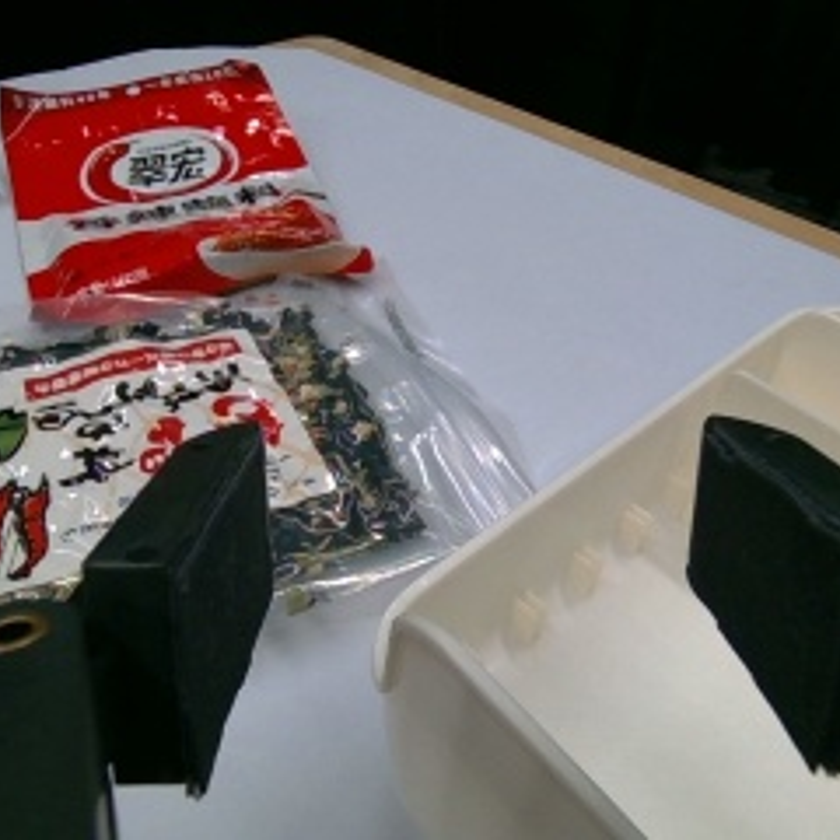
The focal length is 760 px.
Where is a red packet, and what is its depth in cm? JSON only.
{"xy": [169, 201], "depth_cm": 40.9}
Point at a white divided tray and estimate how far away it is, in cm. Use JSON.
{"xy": [582, 719], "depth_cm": 20.0}
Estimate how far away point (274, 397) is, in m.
0.276
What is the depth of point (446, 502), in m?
0.248
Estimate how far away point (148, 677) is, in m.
0.069
